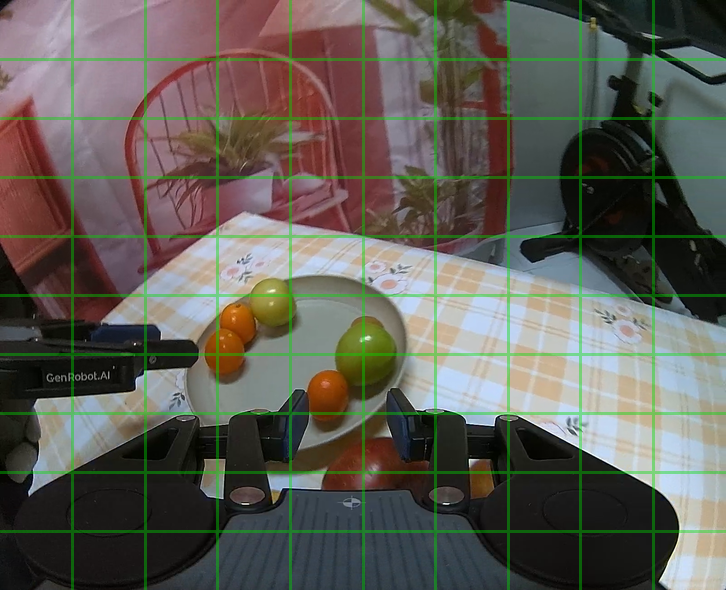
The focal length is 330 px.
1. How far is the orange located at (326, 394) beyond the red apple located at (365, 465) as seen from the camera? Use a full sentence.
The orange located at (326, 394) is more remote from the camera than the red apple located at (365, 465) by 6.6cm.
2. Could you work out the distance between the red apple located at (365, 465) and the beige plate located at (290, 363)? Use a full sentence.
Measured in 3D, the distance from the red apple located at (365, 465) to the beige plate located at (290, 363) is 15.1cm.
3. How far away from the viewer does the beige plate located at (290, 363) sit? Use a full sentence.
The beige plate located at (290, 363) sits 29.8cm from the camera.
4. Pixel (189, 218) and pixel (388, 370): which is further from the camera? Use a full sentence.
When pixel (189, 218) and pixel (388, 370) are compared by camera distance, the farther is pixel (189, 218).
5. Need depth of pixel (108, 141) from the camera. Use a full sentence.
The camera sees pixel (108, 141) at a depth of 42.7cm.
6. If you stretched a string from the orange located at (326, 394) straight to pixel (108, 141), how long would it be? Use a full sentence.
The distance separating the orange located at (326, 394) and pixel (108, 141) is roughly 58.4cm.
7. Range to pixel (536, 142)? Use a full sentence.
The depth of pixel (536, 142) is 106.1cm.
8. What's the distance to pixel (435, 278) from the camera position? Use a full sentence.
The distance from the camera to pixel (435, 278) is 36.7cm.
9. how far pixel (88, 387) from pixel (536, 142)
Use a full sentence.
distance from pixel (88, 387) to pixel (536, 142) is roughly 147.1cm
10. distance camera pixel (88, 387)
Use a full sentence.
The estimated depth of pixel (88, 387) from the camera is 12.5cm.
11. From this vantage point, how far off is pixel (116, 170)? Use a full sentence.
In camera coordinates, pixel (116, 170) has a depth of 46.8cm.
